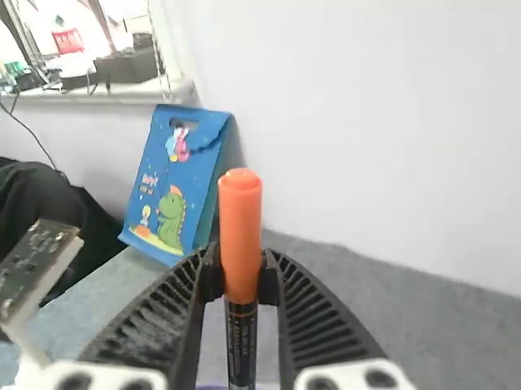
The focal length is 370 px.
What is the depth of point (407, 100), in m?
0.423
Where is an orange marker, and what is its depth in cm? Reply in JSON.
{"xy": [238, 288], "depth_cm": 12.1}
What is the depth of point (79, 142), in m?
1.019
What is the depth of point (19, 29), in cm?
120.3
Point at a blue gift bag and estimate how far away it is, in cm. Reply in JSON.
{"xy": [171, 209], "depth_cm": 63.4}
